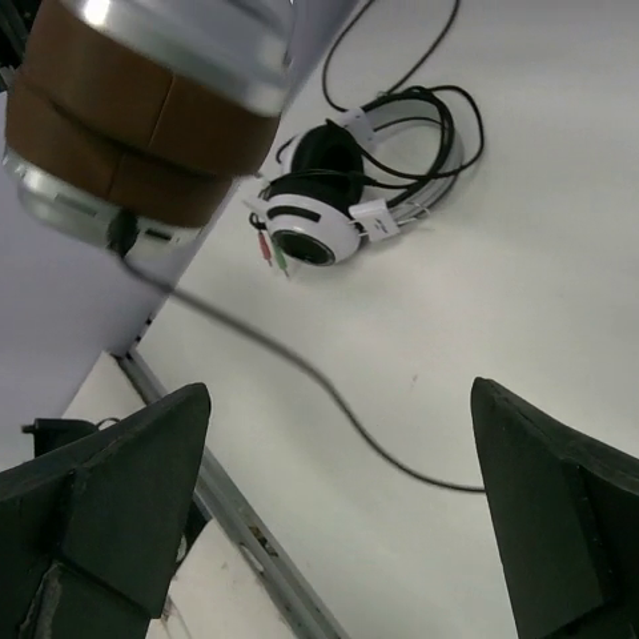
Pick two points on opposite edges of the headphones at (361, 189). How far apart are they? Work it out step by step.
Actual span ≈ 13.4 cm
Edges: (327, 120), (385, 239)
Span in the image = sqrt((385 - 327)^2 + (239 - 120)^2) = 132 px
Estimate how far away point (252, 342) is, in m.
0.591
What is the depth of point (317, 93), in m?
0.708
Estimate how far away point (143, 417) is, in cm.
11.2
